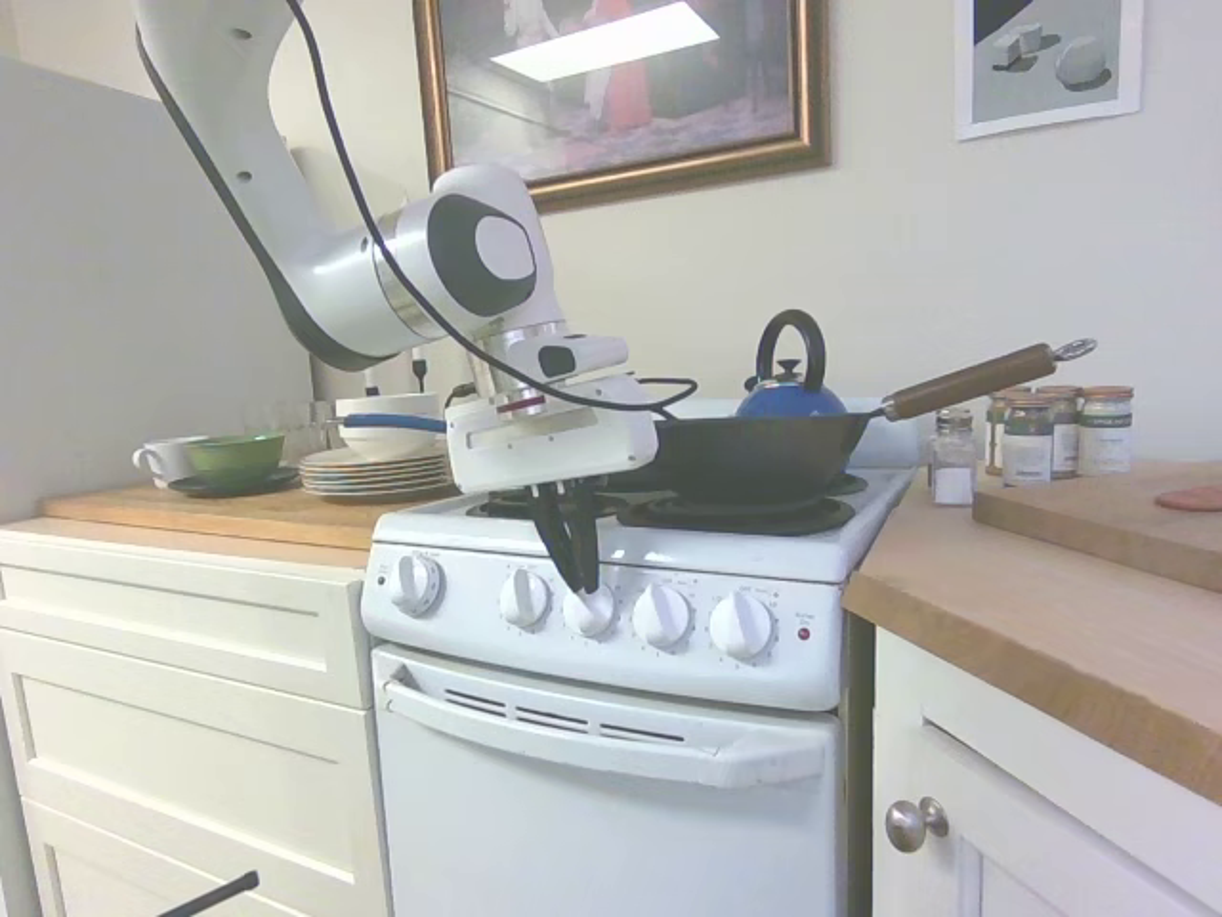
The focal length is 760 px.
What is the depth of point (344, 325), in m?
0.53
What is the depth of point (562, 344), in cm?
57.4
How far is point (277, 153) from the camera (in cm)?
51.3
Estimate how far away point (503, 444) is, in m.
0.64
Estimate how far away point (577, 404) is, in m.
0.59
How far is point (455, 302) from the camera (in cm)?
50.3
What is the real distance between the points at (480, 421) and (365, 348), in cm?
12.9
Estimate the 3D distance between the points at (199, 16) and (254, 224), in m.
0.13
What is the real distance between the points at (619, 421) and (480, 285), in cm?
14.2
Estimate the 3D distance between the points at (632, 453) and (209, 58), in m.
0.36
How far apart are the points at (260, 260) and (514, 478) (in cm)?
25.1
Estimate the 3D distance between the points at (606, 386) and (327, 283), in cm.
20.8
